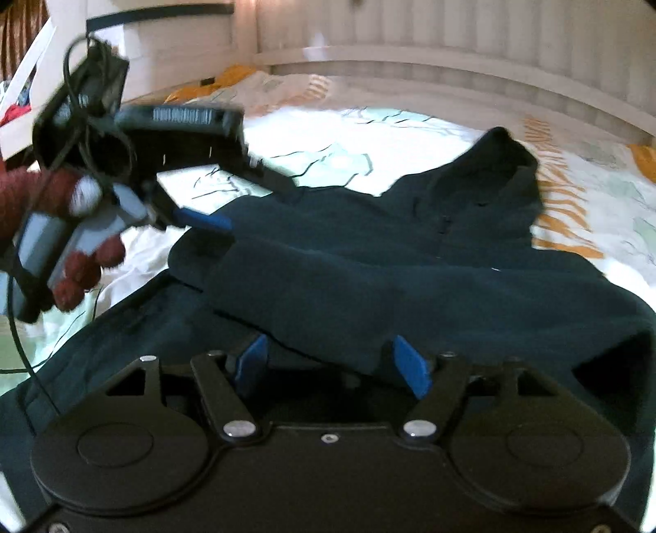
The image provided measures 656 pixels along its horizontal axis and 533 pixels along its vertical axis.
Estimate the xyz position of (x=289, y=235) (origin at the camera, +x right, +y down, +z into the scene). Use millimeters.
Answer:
(-41, -33, 292)

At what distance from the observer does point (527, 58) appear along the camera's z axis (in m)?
0.69

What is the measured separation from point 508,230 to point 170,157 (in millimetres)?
310

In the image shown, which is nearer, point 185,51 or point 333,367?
point 333,367

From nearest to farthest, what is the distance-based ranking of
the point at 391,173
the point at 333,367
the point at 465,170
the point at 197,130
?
1. the point at 197,130
2. the point at 333,367
3. the point at 465,170
4. the point at 391,173

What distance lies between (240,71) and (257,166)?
1.30 metres

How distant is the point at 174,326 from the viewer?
20.1 cm

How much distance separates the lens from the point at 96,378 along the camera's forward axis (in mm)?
158

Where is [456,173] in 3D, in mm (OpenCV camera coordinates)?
(159, -123, 353)

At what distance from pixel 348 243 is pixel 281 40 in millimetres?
1339

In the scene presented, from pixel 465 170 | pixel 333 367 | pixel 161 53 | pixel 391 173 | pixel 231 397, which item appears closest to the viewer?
pixel 231 397

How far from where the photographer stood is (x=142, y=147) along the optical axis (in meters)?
0.12

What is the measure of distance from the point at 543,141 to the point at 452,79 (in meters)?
0.46

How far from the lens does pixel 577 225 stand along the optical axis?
0.32m

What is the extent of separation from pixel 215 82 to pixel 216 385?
54.06 inches

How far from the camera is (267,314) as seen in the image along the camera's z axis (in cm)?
18.0

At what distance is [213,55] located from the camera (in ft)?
3.32

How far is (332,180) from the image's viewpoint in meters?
0.44

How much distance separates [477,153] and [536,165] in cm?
11.3

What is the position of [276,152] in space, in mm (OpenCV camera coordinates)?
(-111, -232, 567)

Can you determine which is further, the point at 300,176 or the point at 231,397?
the point at 300,176

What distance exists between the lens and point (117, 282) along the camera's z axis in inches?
10.17

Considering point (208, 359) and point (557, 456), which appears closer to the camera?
point (557, 456)
